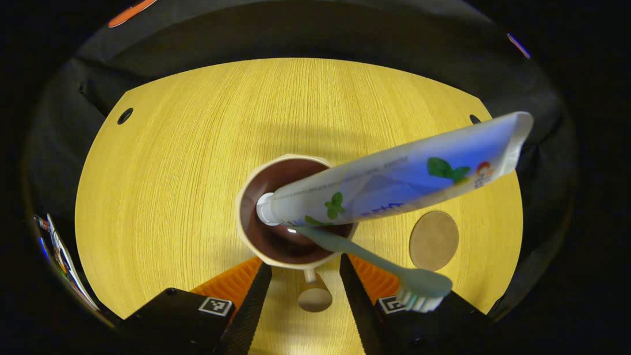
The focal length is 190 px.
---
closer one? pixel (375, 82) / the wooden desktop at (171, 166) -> The wooden desktop at (171, 166).
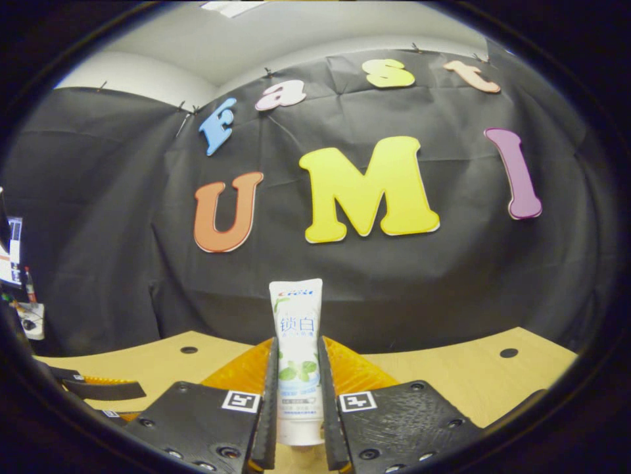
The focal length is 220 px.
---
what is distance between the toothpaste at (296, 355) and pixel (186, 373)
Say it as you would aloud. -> Forty-seven centimetres.
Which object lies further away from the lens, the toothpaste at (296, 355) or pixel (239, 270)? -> Pixel (239, 270).
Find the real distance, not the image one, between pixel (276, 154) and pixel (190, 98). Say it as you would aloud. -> One hundred twenty-two centimetres.
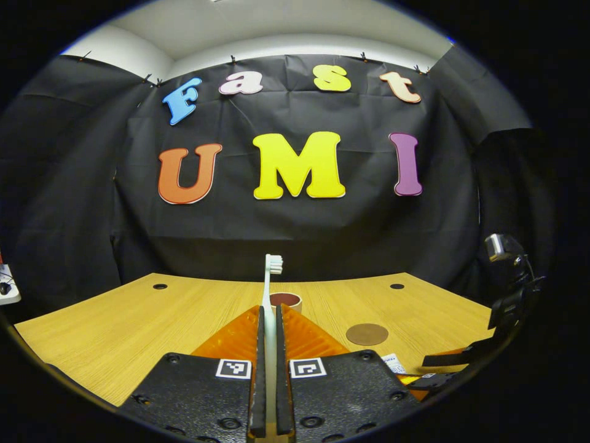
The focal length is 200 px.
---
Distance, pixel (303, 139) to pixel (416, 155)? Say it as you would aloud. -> Fifty-one centimetres.
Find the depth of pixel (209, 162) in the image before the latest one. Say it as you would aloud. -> Eighty-four centimetres.
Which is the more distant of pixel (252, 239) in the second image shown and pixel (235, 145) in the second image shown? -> Pixel (235, 145) in the second image shown.
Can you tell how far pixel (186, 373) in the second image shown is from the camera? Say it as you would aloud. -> Thirty-three centimetres.
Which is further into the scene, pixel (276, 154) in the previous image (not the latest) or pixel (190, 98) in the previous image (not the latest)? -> Pixel (190, 98) in the previous image (not the latest).
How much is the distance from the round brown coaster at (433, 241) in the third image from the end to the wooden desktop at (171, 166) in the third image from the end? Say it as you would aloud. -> Forty-two centimetres.
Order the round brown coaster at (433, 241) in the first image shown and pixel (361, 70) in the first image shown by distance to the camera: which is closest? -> The round brown coaster at (433, 241) in the first image shown.
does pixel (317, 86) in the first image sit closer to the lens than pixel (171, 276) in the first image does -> Nope.
